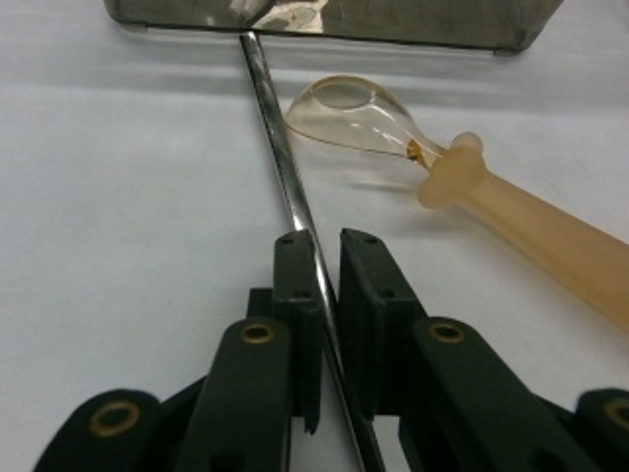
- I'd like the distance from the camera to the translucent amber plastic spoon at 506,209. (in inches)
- Its depth is about 4.5 in.
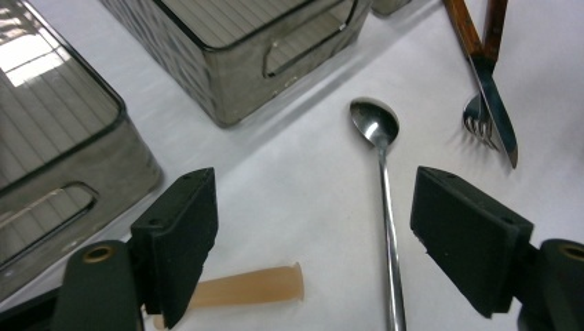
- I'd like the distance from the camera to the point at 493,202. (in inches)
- Its depth is about 3.0 in.
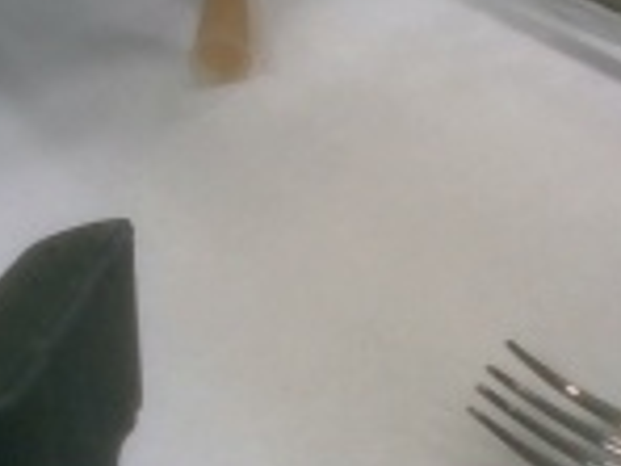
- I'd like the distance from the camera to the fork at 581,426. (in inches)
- Its depth is about 8.0 in.
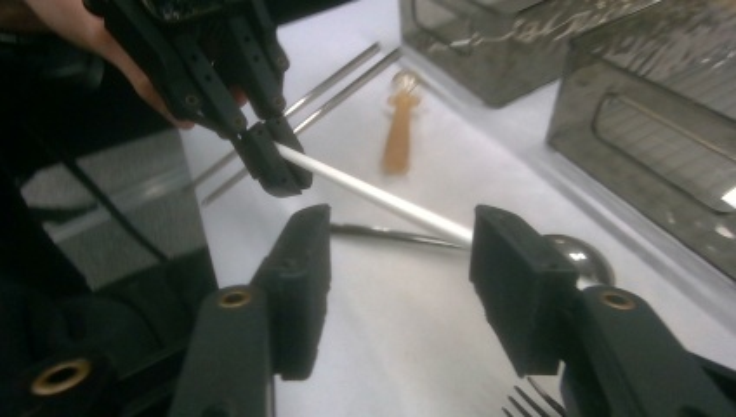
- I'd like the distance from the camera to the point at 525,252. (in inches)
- Its depth is about 2.9 in.
